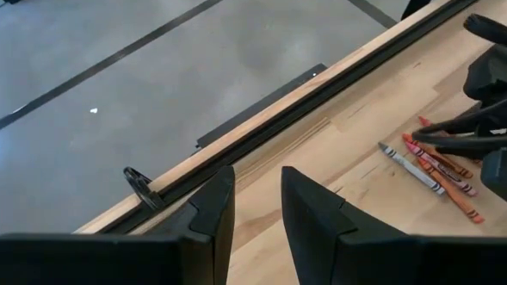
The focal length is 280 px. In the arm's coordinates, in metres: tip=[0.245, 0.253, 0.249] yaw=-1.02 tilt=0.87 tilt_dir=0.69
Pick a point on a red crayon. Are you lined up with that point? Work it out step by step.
Red crayon: at (466, 187)
Going straight down, the gripper lands at: (280, 252)
Offset right in the image ≈ 0.225 m
Offset up in the image ≈ 0.067 m
Image right, in the arm's axes = (cos(yaw), sin(yaw)) = (cos(-1.02), sin(-1.02)) = (0.523, -0.852)
Image up, in the arm's axes = (-sin(yaw), cos(yaw)) = (0.852, 0.523)
Move = offset right * image right + offset up * image up = 0.225 * (0.523, -0.852) + 0.067 * (0.852, 0.523) = (0.175, -0.157) m
New position = tip + move = (0.245, 0.253) + (0.175, -0.157) = (0.420, 0.096) m
Length of the move = sqrt(0.175^2 + (-0.157)^2) = 0.235 m
Lined up (within 0.02 m)? 0.235 >= 0.02, so no
